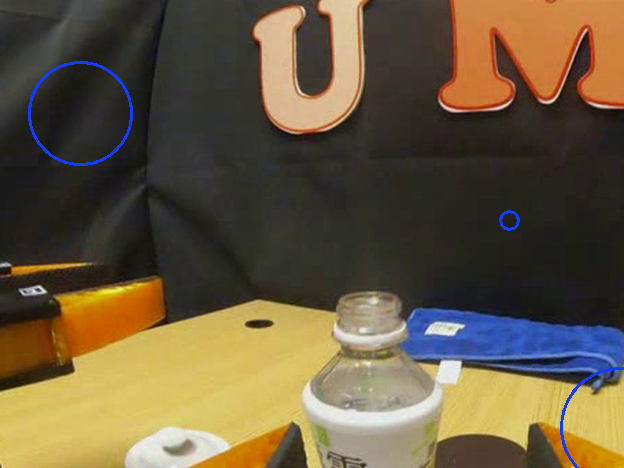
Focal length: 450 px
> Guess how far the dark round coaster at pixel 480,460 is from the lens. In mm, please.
around 298 mm
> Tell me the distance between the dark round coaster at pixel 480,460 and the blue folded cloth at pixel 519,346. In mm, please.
around 212 mm
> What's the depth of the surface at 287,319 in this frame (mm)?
around 746 mm
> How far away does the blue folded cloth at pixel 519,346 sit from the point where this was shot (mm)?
around 467 mm
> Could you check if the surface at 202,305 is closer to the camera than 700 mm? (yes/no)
no
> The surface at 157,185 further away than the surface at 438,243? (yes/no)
yes
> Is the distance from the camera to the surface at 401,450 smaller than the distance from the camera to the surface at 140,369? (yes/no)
yes
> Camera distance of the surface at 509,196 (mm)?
around 526 mm
